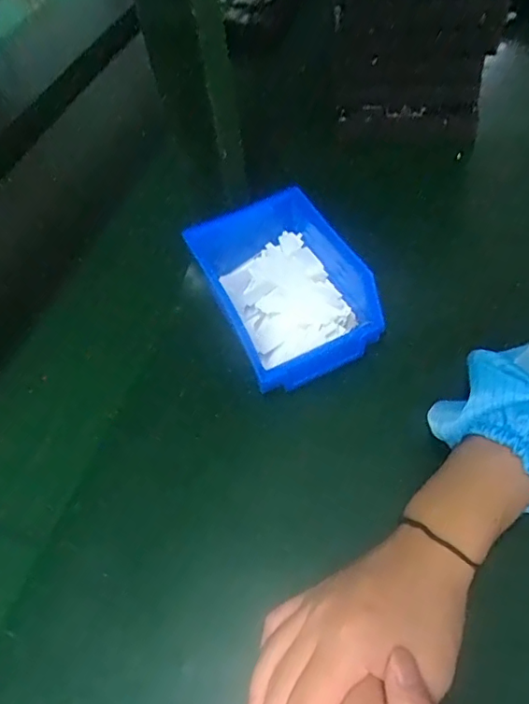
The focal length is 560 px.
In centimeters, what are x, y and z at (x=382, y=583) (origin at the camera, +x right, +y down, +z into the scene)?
(6.3, 12.4, 29.9)

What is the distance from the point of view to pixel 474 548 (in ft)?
1.014

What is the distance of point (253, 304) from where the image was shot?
0.446m

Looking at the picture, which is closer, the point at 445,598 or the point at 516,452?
the point at 445,598

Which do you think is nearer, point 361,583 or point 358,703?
point 358,703

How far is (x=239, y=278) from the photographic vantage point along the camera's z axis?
1.558 feet

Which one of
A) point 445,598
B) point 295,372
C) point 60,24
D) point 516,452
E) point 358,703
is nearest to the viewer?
point 358,703

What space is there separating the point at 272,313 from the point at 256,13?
1.893ft

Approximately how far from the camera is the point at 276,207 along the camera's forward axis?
48.0 cm

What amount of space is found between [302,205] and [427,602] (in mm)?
307

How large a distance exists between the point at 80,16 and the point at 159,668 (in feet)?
3.968

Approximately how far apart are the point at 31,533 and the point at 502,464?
0.318 metres

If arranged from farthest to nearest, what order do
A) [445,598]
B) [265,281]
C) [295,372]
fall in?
[265,281] → [295,372] → [445,598]

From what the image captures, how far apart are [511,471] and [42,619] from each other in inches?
11.92

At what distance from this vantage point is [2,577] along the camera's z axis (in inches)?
14.91

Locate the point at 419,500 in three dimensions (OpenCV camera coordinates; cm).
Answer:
(9.3, 9.0, 33.5)

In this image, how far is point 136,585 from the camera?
0.361 metres

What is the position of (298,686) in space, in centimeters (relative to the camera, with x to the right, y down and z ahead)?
(1.7, 16.7, 27.8)

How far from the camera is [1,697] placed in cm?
33.0

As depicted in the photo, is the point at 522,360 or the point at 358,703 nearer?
the point at 358,703

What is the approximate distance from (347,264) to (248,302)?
0.298 feet

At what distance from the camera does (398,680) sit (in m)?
0.266

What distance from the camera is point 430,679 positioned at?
0.899 feet
